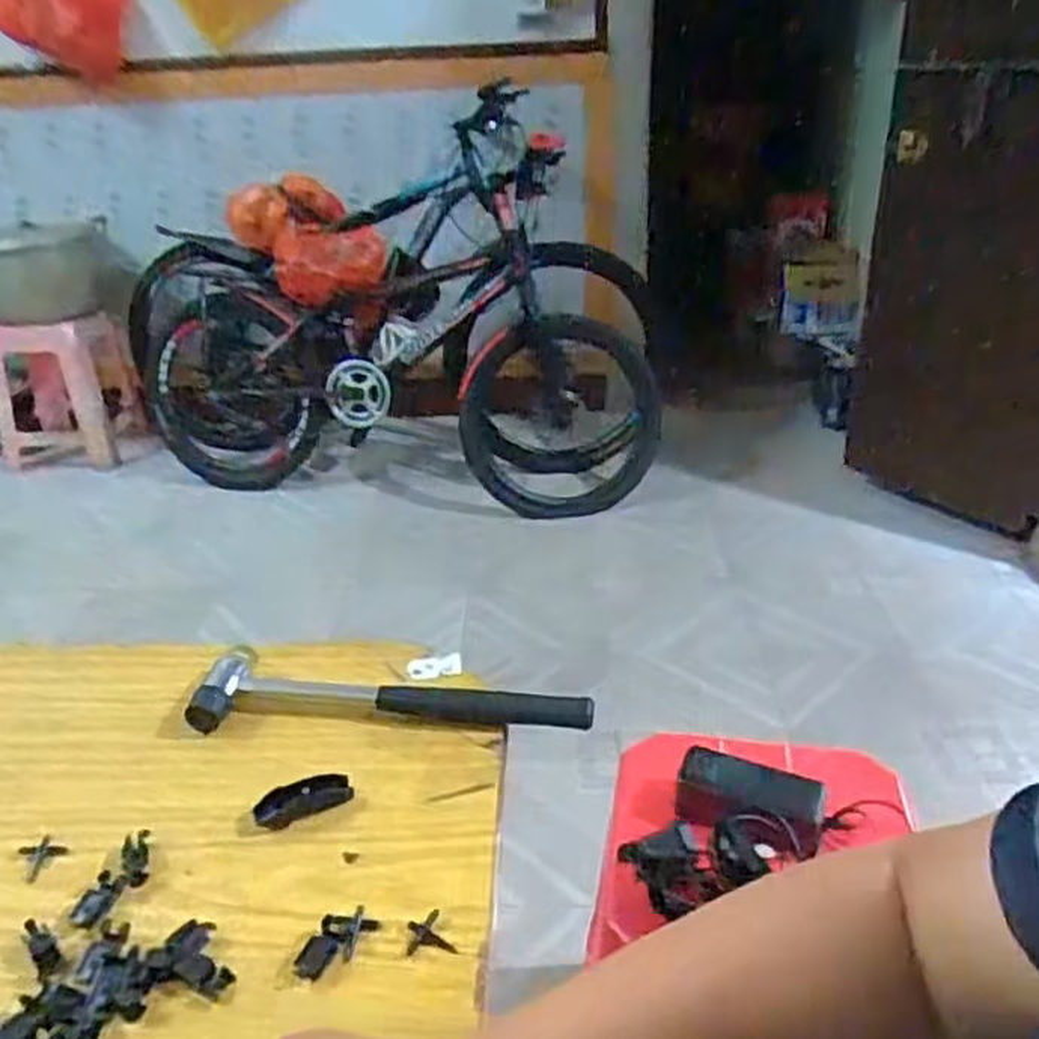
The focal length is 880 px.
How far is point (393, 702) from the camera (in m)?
0.530
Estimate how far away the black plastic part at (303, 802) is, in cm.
47.5
